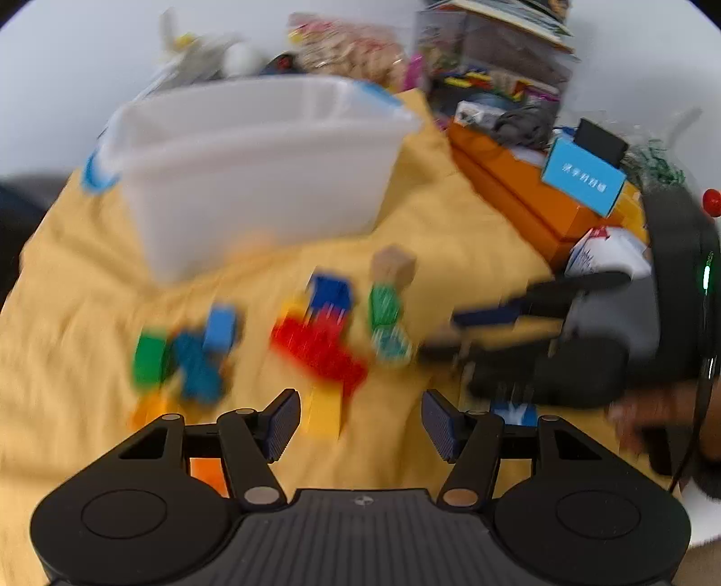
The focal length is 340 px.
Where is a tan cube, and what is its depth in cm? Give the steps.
Position in the image: (394, 265)
Opposite edges: (372, 258), (414, 275)
Apparent span = sqrt((414 - 372)**2 + (275 - 258)**2) = 45 px
Actual span ~ 3.9 cm
Depth = focal length * actual span / apparent span = 340 * 3.9 / 45 = 29.5 cm
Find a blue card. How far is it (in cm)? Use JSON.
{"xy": [574, 171], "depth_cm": 29.2}
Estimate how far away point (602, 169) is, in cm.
27.0
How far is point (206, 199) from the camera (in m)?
0.212
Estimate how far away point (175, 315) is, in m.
0.230
